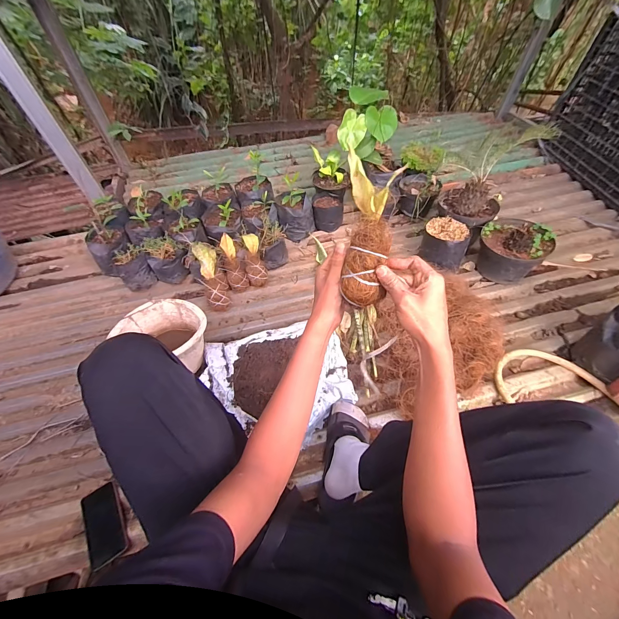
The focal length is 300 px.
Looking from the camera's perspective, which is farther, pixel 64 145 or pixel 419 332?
pixel 64 145

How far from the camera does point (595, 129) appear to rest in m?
1.32

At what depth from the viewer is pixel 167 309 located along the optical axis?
881mm

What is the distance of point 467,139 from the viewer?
1.58m

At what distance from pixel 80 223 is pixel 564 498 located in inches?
73.48

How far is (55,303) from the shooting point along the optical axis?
1.10 meters

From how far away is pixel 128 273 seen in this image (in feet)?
3.48

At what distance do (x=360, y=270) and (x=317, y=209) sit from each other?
2.964 ft

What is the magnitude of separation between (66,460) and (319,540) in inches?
28.80

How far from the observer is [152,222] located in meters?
1.16

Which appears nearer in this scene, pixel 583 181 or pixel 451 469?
pixel 451 469

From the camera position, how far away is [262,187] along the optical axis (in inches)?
48.60

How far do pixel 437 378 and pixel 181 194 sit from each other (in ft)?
3.85

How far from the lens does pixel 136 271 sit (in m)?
1.07

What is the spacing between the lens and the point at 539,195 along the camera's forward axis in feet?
4.46

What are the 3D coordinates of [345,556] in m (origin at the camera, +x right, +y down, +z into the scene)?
(0.052, 0.360, 0.430)

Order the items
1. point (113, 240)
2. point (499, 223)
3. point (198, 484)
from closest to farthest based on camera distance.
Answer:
point (198, 484), point (499, 223), point (113, 240)

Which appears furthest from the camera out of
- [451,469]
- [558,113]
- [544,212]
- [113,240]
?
[558,113]

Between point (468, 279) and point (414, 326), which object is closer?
point (414, 326)

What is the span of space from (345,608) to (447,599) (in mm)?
134

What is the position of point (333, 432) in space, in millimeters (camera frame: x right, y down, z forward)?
(57, 300, 718)

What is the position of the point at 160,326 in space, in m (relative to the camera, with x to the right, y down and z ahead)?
(-0.456, 0.052, 0.903)

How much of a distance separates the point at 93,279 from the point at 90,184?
387mm
